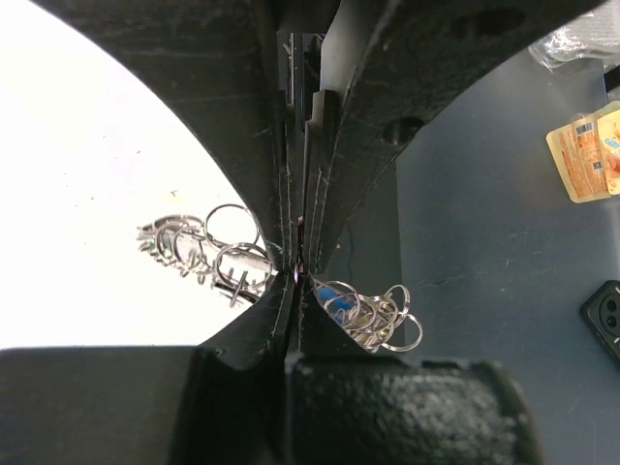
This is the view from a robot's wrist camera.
<question>Hey, which is nearer the camera, the orange packet seen at (x=586, y=156) or the spot at pixel (x=65, y=94)?</question>
<answer>spot at pixel (x=65, y=94)</answer>
<question>Find the distance between the orange packet seen at (x=586, y=156) and the spot at pixel (x=61, y=244). In meters, please.</question>
<answer>0.650</answer>
<question>Could you figure out which of the spot at pixel (x=303, y=319) and the spot at pixel (x=543, y=78) is farther away?</question>
<answer>spot at pixel (x=543, y=78)</answer>
<question>What's the distance to the spot at pixel (x=190, y=344) from the camera position, in meters?</question>
<answer>0.407</answer>
